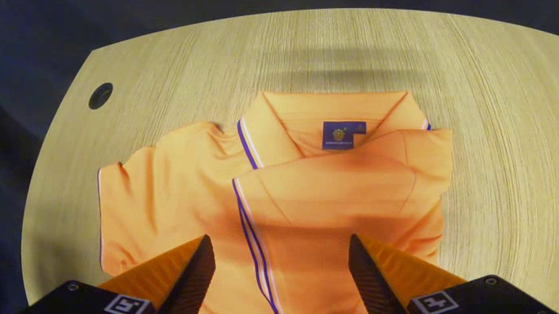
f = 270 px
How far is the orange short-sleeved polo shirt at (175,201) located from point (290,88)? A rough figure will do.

around 18 centimeters

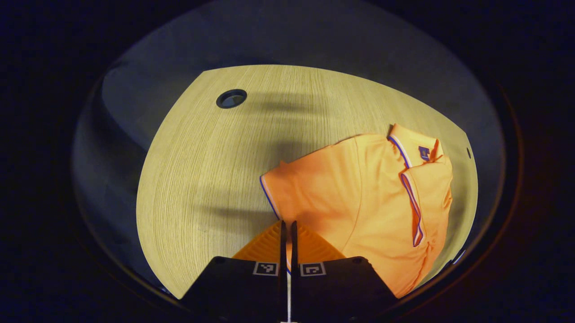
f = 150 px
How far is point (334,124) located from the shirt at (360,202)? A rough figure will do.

around 14 centimeters

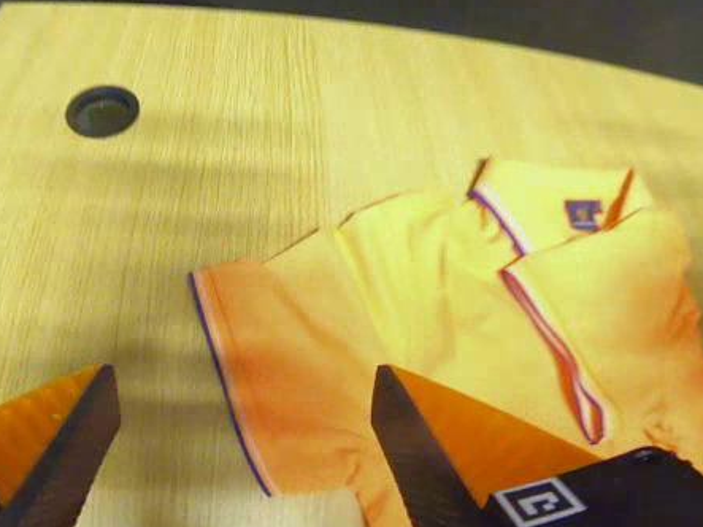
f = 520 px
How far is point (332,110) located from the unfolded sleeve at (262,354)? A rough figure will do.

around 22 centimeters

